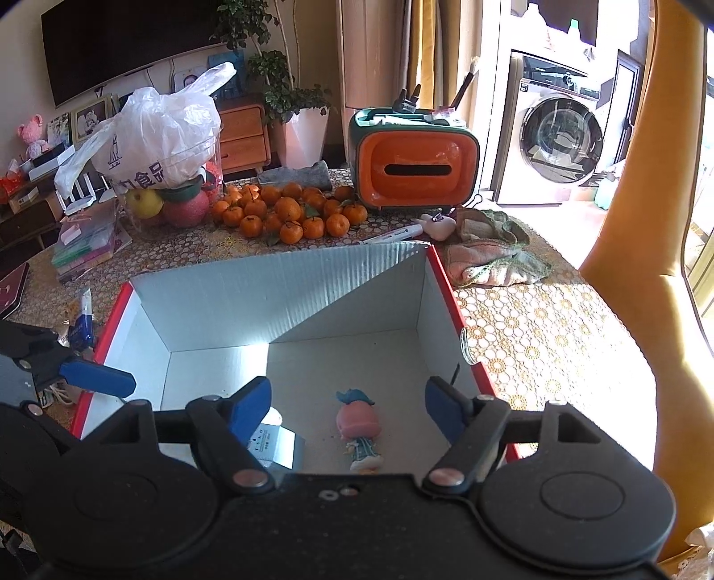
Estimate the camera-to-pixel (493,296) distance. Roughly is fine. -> 38 centimeters.
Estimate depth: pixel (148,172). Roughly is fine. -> 40 centimeters.
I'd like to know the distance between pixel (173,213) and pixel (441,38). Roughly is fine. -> 129 centimeters.
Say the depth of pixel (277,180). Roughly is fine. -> 60 centimeters.
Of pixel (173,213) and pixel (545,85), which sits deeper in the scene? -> Pixel (545,85).
